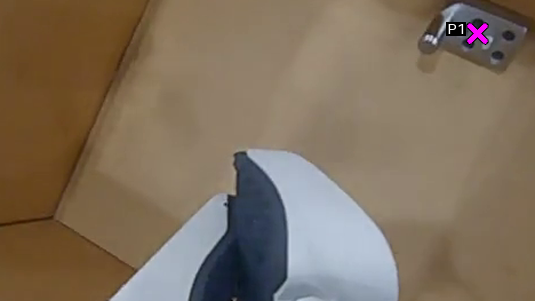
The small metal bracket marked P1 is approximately 26 millimetres in width.
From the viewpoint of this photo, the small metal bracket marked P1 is 269 millimetres away.
